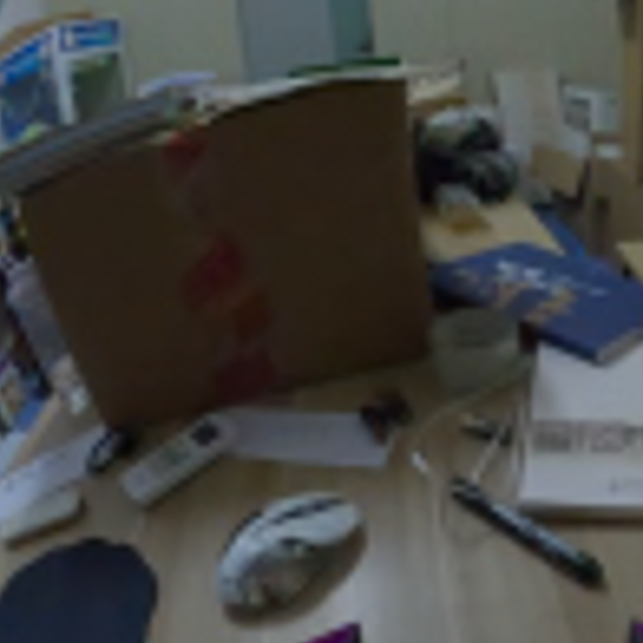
* **distance from camera to the surface at (410,423):** 54cm
* **the surface at (633,226) to the surface at (482,147) dist:** 117cm
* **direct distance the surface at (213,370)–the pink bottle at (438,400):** pink bottle not found
* **pixel of the dark pen:** (521,528)
* **depth reading for the large cardboard box at (219,246):** 57cm
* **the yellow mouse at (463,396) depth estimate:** yellow mouse not found
* **pixel of the grey mouse:** (291,547)
